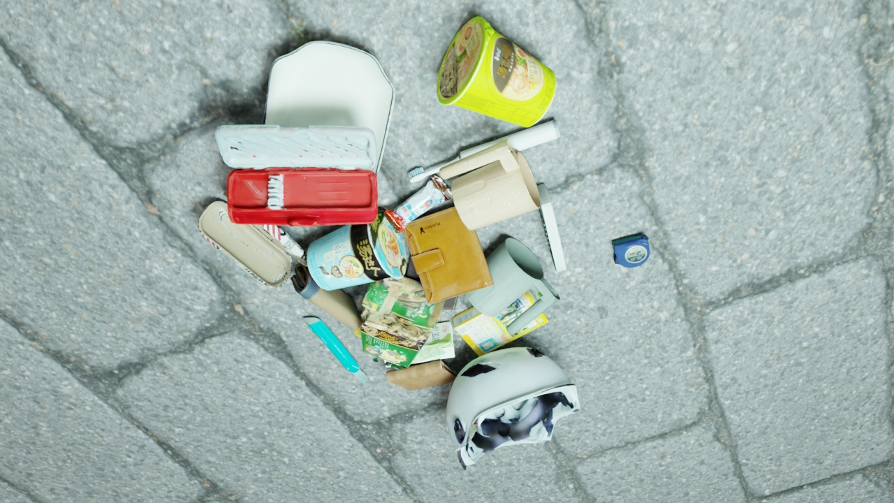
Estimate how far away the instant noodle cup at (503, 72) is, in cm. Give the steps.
Edges: (443, 55), (555, 87)
Actual size: about 14.6 cm
Size in the image = sqrt((555 - 443)^2 + (87 - 55)^2) = 116 px
Focal length: about 640 px
Depth = focal length * actual size / size in the image = 640 * 14.6 / 116 = 80.6 cm
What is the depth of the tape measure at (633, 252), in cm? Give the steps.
Edges: (613, 249), (649, 249)
Actual size: about 5.9 cm
Size in the image = 649 - 613 = 36 px
Depth = focal length * actual size / size in the image = 640 * 5.9 / 36 = 104.9 cm
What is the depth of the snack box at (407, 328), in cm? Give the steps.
Edges: (416, 281), (374, 356)
Actual size: about 13.6 cm
Size in the image = sqrt((416 - 374)^2 + (356 - 281)^2) = 86 px
Depth = focal length * actual size / size in the image = 640 * 13.6 / 86 = 101.2 cm
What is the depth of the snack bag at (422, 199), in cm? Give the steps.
Edges: (391, 224), (446, 183)
Actual size: about 10.1 cm
Size in the image = sqrt((446 - 391)^2 + (224 - 183)^2) = 69 px
Depth = focal length * actual size / size in the image = 640 * 10.1 / 69 = 93.7 cm
